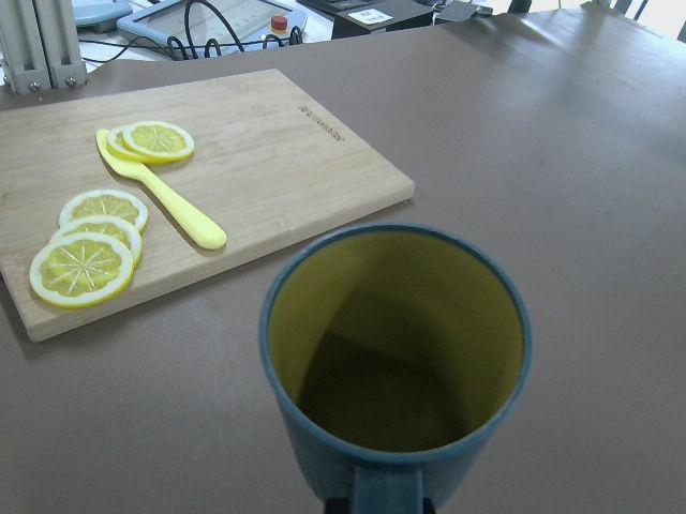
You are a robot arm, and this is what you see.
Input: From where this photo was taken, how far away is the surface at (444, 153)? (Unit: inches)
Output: I'd estimate 21.3 in.
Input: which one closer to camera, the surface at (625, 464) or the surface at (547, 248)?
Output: The surface at (625, 464) is in front.
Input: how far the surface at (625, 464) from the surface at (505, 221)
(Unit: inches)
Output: That's roughly 9.1 in.
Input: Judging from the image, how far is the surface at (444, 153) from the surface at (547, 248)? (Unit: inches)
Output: It's about 6.1 in.
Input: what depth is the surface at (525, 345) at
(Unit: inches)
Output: I'd say 5.6 in.
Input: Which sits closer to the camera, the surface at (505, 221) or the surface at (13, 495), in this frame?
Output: Pretty sure it's the surface at (13, 495).
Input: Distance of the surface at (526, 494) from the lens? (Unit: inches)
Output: I'd estimate 11.4 in.
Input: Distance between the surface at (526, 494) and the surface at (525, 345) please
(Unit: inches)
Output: 7.6 in
